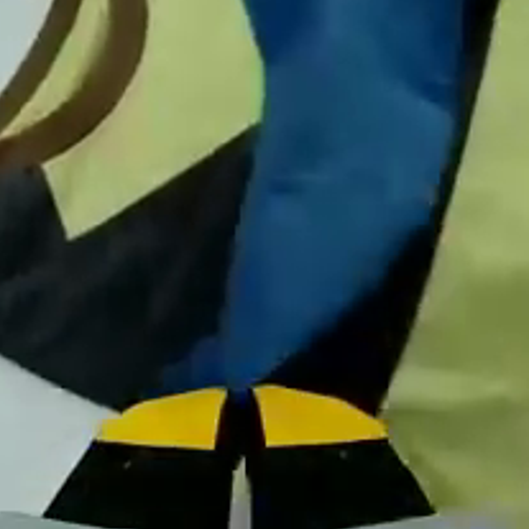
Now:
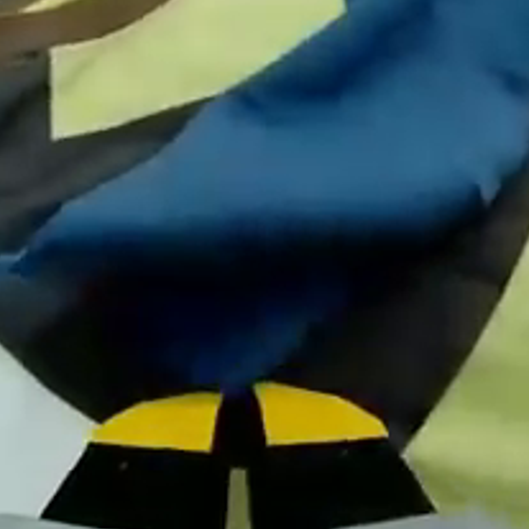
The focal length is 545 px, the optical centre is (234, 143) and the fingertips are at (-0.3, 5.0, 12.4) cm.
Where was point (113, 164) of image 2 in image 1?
[126, 249]
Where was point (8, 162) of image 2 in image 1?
[42, 266]
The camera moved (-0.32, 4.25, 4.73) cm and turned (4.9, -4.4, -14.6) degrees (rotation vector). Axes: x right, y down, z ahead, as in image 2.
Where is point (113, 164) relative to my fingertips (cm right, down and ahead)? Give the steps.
Same point in image 1: (126, 249)
Lens distortion: small
Without the rotation = (126, 249) rotated by (-4.9, 4.4, 14.6) degrees = (138, 270)
Disparity in y = 270 - 164 = 106 px
Pixels from centre = 270 - 143 = 127 px
Depth = (focal length · move down - pixels from centre · move ahead) / disparity = (545 · 4.25 - 127 · 4.73) / 106 = (2316.25 - 600.71) / 106 = 1715.54 / 106 = 16.2 cm
Right of the camera = (x - centre x) · depth / focal length = (113 - 234) · 16.2 / 545 = -3.6 cm
Down from the camera = (y - centre y) · depth / focal length = (164 - 143) · 16.2 / 545 = 0.6 cm
From the fingertips = (right, down, depth) - fingertips = (-3.6, 0.6, 16.2) - (-0.3, 5.0, 12.4) = (-3.3, -4.4, 3.8) cm
Between the fingers? no
